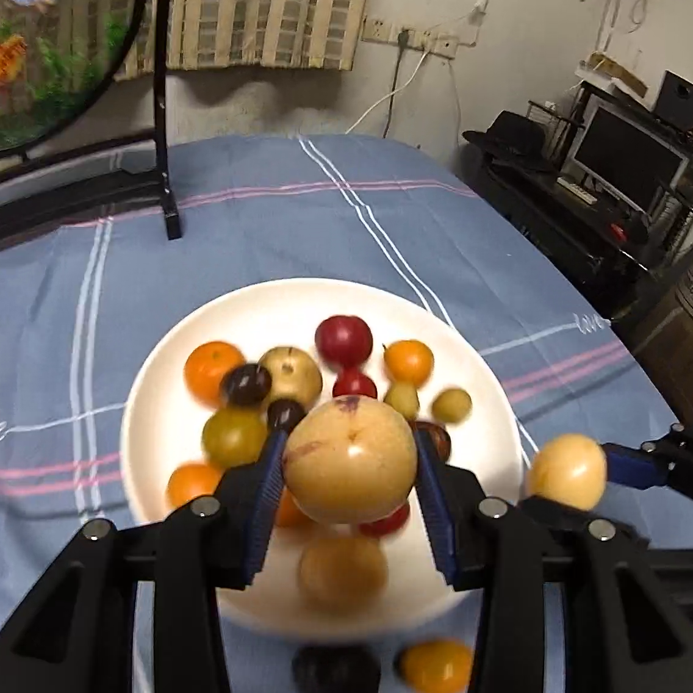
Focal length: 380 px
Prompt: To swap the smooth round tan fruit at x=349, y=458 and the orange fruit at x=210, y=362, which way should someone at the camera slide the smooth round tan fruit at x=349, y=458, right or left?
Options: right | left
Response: left

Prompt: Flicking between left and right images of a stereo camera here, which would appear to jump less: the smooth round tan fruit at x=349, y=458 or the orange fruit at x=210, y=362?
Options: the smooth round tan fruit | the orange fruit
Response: the orange fruit

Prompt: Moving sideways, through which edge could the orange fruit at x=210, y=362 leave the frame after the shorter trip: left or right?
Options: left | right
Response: left

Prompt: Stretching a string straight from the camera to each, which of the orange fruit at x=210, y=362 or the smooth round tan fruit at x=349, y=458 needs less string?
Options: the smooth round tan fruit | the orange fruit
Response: the smooth round tan fruit

